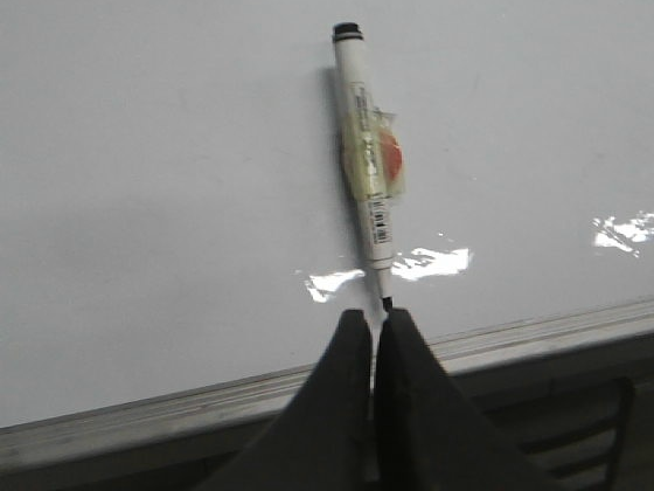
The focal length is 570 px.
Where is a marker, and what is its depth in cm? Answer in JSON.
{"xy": [371, 158], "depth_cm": 27.3}
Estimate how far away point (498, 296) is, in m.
0.303
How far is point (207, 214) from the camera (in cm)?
27.6
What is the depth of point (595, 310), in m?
0.314
